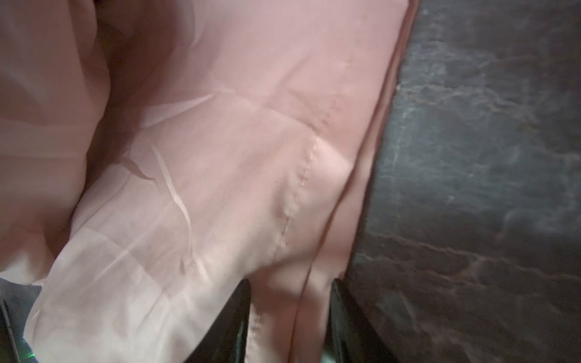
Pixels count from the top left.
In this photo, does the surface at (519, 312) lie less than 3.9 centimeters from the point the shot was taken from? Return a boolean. False
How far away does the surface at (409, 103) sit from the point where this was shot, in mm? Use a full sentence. From where the picture was taken, the surface at (409, 103) is about 93 millimeters away.
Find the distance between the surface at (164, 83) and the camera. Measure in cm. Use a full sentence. Seen from the camera, the surface at (164, 83) lies at a depth of 13.7 centimeters.
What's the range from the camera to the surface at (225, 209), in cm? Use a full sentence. In camera coordinates, the surface at (225, 209) has a depth of 10.4 centimeters.
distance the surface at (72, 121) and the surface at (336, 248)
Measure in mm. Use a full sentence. As the crow flies, the surface at (72, 121) to the surface at (336, 248) is 154 millimeters.
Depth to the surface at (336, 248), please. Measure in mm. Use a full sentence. The distance between the lens and the surface at (336, 248) is 95 millimeters.
